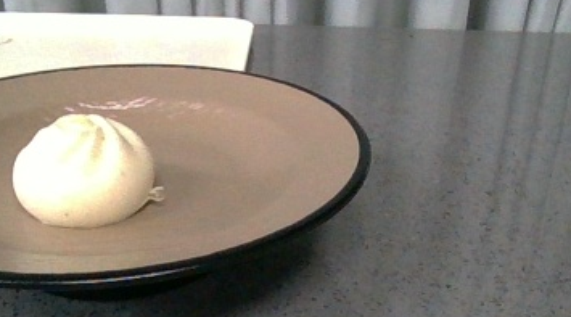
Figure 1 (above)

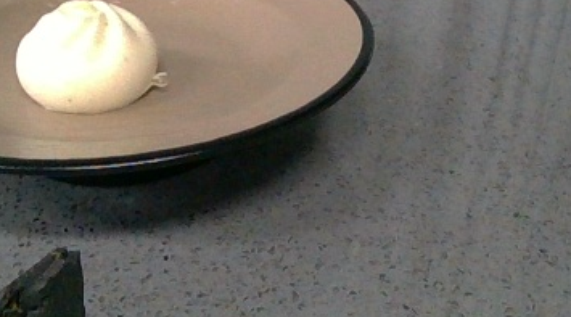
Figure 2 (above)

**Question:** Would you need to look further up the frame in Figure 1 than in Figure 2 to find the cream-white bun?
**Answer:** no

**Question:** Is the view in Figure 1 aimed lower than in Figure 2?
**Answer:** no

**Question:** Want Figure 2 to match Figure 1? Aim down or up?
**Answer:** up

